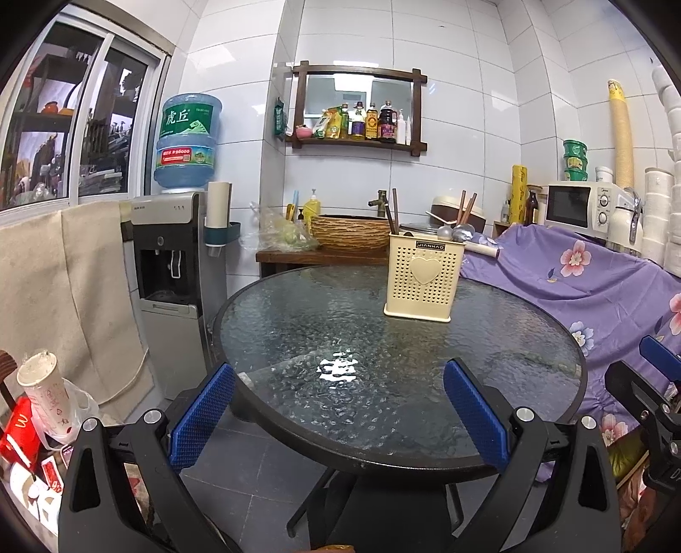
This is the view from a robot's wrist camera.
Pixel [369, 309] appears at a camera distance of 53.0 centimeters.
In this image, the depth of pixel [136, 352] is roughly 83.2 centimeters.
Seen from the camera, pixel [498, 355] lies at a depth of 35.8 centimeters.
